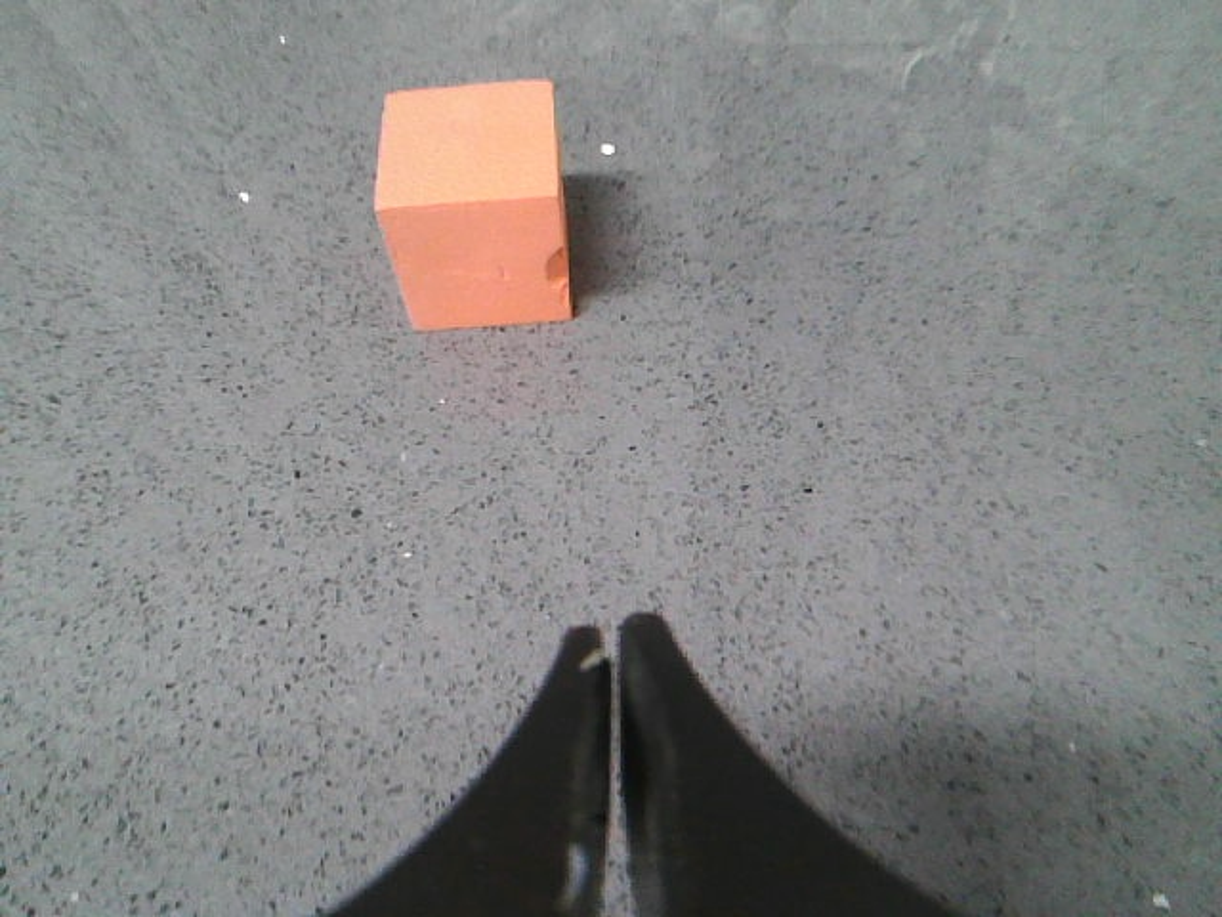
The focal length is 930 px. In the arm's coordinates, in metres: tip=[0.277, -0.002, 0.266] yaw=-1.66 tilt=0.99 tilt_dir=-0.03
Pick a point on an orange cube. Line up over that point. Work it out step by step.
Orange cube: pixel (476, 201)
Where the gripper would land: (688, 913)
Error right in the picture ~ -0.050 m
Error up in the picture ~ 0.196 m
Picture right, in the arm's axes = (cos(yaw), sin(yaw)) = (cos(-1.66), sin(-1.66)) = (-0.089, -0.996)
Picture up, in the arm's axes = (-sin(yaw), cos(yaw)) = (0.996, -0.089)
Move = error right * picture right + error up * picture up = -0.050 * (-0.089, -0.996) + 0.196 * (0.996, -0.089) = (0.200, 0.032) m
New position = tip + move = (0.277, -0.002) + (0.200, 0.032) = (0.477, 0.030) m
Length of the move = sqrt(0.200**2 + 0.032**2) = 0.203 m
Lined up already (within 0.02 m)? 0.203 >= 0.02, so no
